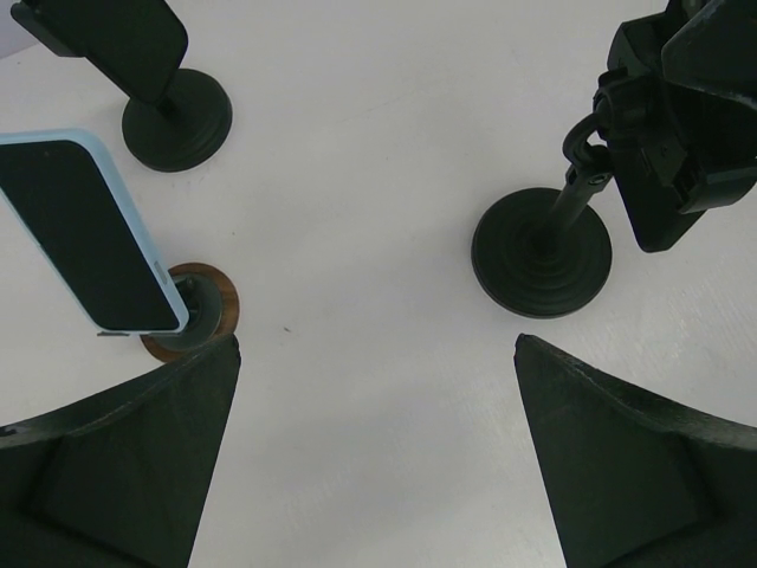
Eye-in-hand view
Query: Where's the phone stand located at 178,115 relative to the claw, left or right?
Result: Going by the photo, left.
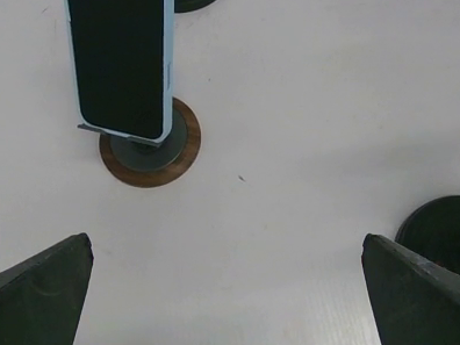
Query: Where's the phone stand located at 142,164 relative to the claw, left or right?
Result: Going by the photo, left.
